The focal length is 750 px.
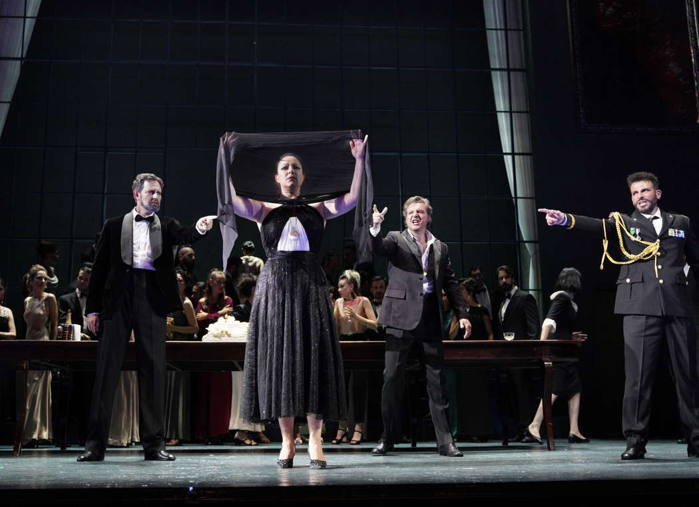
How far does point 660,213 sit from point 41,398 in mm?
5756

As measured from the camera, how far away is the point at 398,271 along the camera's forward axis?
540cm

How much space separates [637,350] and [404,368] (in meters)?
1.60

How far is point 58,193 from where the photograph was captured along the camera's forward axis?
10945 millimetres

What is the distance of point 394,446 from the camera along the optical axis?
674 centimetres

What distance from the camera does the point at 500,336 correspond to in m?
8.24

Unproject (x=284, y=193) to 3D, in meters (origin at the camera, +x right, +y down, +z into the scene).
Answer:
(-0.36, -0.33, 4.12)

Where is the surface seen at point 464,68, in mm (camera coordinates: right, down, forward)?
(1779, -2872, 11672)

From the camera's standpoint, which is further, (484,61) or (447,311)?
(484,61)

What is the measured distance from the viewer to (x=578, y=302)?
31.0 feet

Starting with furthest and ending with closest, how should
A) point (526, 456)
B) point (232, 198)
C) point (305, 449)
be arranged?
point (305, 449), point (526, 456), point (232, 198)

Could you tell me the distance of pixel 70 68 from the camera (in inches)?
440

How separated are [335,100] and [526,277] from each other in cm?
400

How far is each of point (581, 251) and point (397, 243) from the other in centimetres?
499

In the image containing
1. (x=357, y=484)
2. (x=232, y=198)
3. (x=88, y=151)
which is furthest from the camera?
(x=88, y=151)

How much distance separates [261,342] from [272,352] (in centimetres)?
10

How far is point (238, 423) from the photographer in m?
7.12

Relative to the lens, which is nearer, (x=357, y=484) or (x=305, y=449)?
(x=357, y=484)

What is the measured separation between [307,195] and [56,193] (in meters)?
7.92

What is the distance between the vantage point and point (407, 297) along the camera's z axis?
5.30 metres

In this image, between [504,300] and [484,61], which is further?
[484,61]

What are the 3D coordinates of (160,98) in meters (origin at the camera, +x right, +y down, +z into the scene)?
(-2.83, -2.31, 11.25)

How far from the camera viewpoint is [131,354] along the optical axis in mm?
5750
